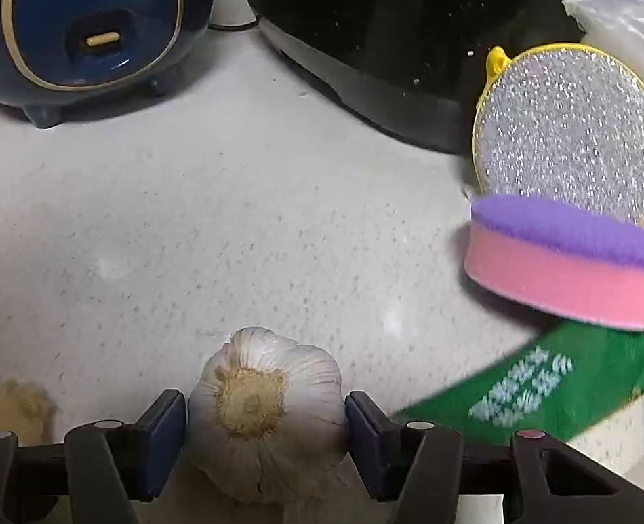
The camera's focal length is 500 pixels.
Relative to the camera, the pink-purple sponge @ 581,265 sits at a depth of 6.9 inches.
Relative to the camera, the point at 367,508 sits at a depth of 6.0 inches.
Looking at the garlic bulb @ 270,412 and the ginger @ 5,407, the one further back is the ginger.
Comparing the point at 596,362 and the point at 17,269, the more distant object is the point at 17,269.
